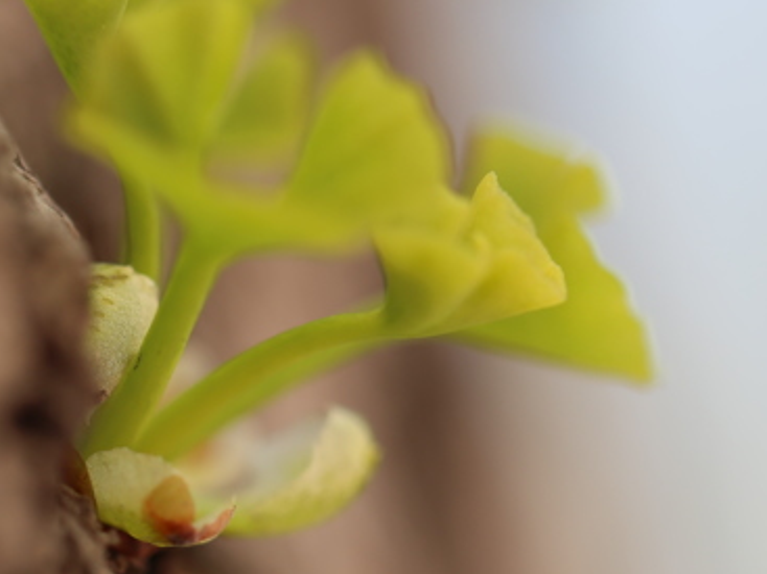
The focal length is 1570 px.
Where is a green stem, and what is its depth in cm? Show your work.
Location: (260, 378)
Edge pixels: (138, 445), (379, 314)
Span in pixels = sqrt((379 - 138)^2 + (445 - 314)^2) = 274 px
Actual span: about 1.1 cm
Depth = focal length * actual span / span in pixels = 1570 * 1.1 / 274 = 6.3 cm
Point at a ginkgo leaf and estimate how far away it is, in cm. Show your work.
Location: (322, 182)
Edge pixels: (76, 145), (448, 170)
Span in pixels = sqrt((448 - 76)^2 + (170 - 145)^2) = 373 px
Actual span: about 1.2 cm
Depth = focal length * actual span / span in pixels = 1570 * 1.2 / 373 = 5.1 cm
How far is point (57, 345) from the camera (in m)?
0.059
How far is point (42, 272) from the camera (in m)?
0.059
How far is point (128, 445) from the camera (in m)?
0.066
